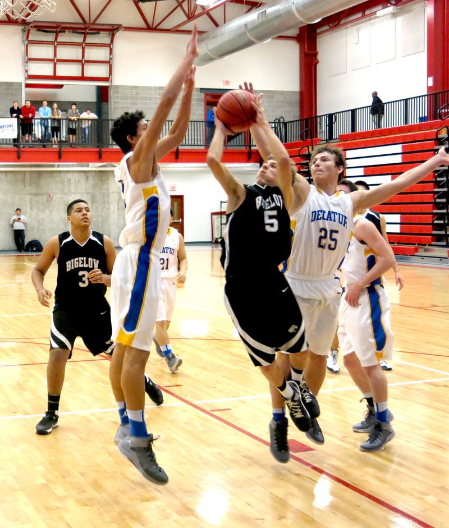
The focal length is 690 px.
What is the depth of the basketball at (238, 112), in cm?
391.4
